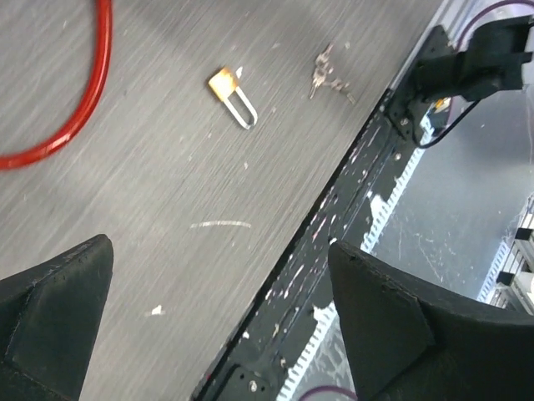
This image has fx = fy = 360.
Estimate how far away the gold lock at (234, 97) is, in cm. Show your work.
Physical span ≈ 7.3 cm
Opposite edges: (217, 73), (254, 123)
Apparent span = √((254 − 217)² + (123 − 73)²) = 62 px
Depth = focal length × physical span ÷ apparent span = 360 × 7.3 ÷ 62 = 42.4 cm
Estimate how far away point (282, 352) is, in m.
0.47
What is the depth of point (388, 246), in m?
0.56
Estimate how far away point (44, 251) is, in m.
0.33
